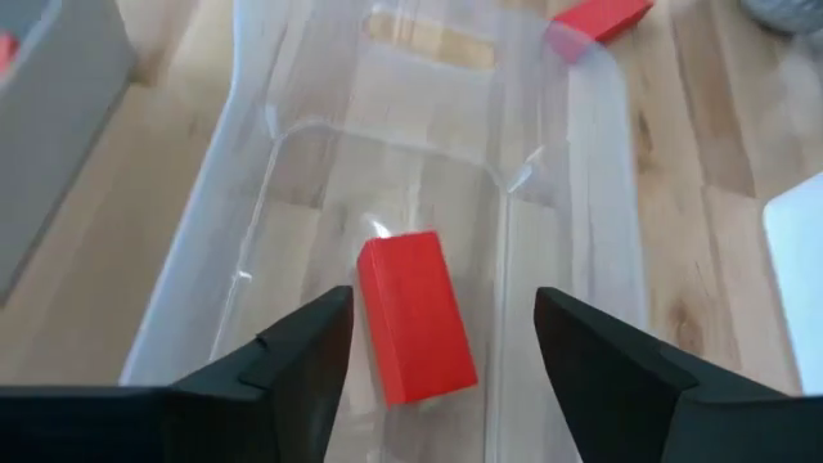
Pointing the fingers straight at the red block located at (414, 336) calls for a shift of 0.010 meters to the left and 0.031 meters down.
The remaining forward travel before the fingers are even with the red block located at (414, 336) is 0.034 meters.
